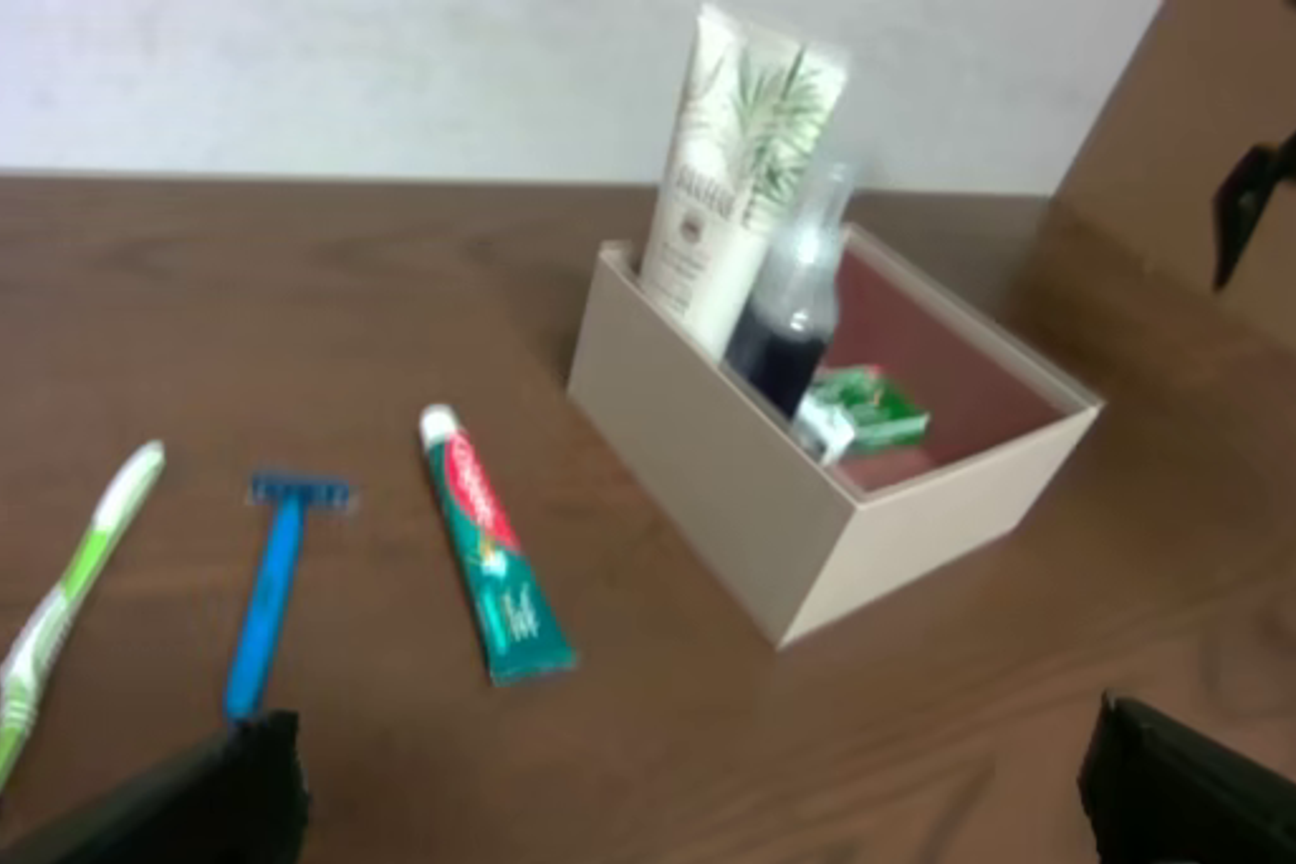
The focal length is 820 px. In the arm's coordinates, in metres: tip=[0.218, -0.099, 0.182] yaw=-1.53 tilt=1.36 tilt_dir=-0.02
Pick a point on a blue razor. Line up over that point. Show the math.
Blue razor: pixel (304, 493)
Spot straight below the gripper: below the image
Error right in the image ≈ -0.114 m
Error up in the image ≈ 0.206 m
Image right, in the arm's axes = (cos(yaw), sin(yaw)) = (cos(-1.53), sin(-1.53)) = (0.041, -0.999)
Image up, in the arm's axes = (-sin(yaw), cos(yaw)) = (0.999, 0.041)
Move = error right * image right + error up * image up = -0.114 * (0.041, -0.999) + 0.206 * (0.999, 0.041) = (0.201, 0.122) m
New position = tip + move = (0.218, -0.099) + (0.201, 0.122) = (0.419, 0.023) m
Distance to move = sqrt(0.201^2 + 0.122^2) = 0.235 m
Lined up before moving (within 0.02 m)? 0.235 >= 0.02, so no
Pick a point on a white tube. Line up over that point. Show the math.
White tube: pixel (764, 84)
Spot straight below the gripper: below the image
Error right in the image ≈ 0.031 m
Error up in the image ≈ 0.287 m
Image right, in the arm's axes = (cos(yaw), sin(yaw)) = (cos(-1.53), sin(-1.53)) = (0.041, -0.999)
Image up, in the arm's axes = (-sin(yaw), cos(yaw)) = (0.999, 0.041)
Move = error right * image right + error up * image up = 0.031 * (0.041, -0.999) + 0.287 * (0.999, 0.041) = (0.288, -0.019) m
New position = tip + move = (0.218, -0.099) + (0.288, -0.019) = (0.506, -0.118) m
Distance to move = sqrt(0.288^2 + (-0.019)^2) = 0.289 m
Lined up before moving (within 0.02 m)? 0.289 >= 0.02, so no
